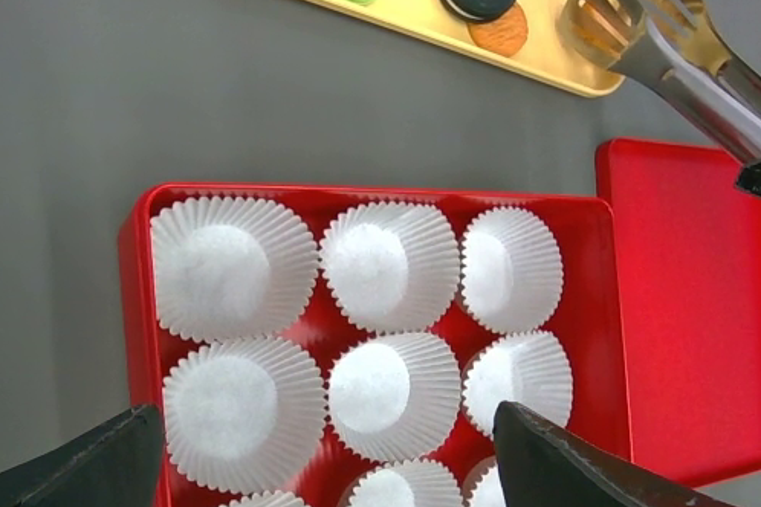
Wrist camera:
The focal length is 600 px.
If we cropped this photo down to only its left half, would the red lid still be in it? No
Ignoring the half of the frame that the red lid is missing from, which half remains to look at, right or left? Right
